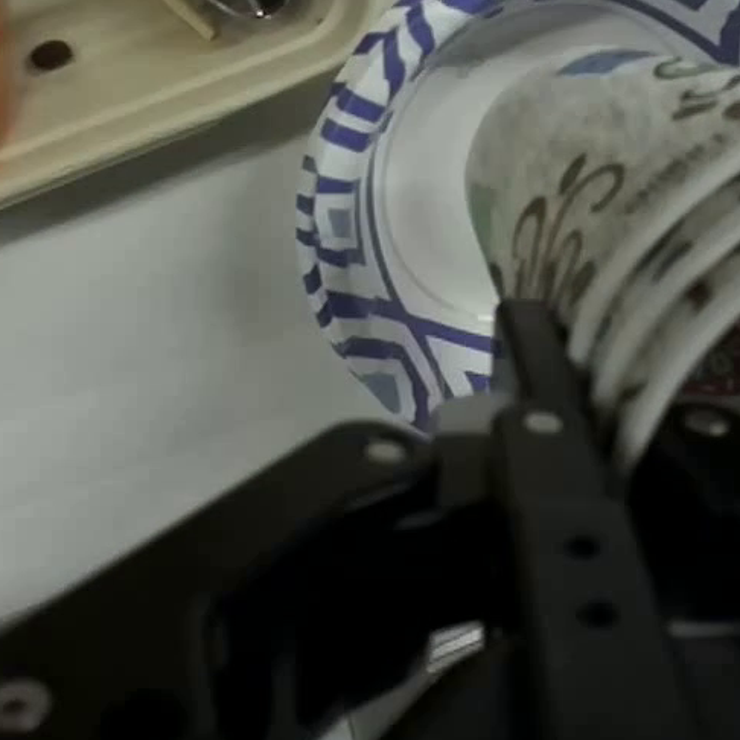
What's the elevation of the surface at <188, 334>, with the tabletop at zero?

0mm.

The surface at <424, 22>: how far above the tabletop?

42mm.

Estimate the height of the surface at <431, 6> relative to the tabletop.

41mm.

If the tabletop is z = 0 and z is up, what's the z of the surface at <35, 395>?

0mm.

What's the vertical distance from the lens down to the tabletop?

301mm.

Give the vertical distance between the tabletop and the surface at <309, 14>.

20mm.

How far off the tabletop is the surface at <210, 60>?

19mm.

